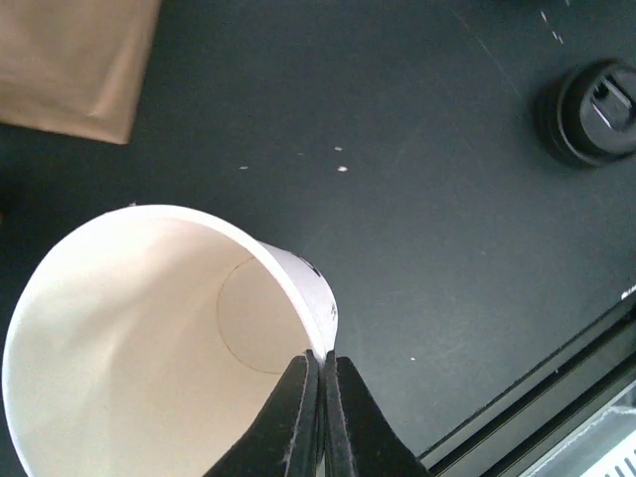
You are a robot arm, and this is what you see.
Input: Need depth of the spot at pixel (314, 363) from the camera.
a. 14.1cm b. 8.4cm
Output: b
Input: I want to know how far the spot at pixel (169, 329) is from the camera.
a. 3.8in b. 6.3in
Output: b
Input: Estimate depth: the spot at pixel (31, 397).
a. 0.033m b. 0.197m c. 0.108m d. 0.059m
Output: c
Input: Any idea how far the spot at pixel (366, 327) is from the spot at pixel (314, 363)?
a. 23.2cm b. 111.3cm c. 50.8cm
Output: a
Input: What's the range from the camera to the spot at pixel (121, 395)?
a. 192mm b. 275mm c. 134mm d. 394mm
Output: c
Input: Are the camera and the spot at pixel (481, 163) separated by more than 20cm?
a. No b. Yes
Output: b
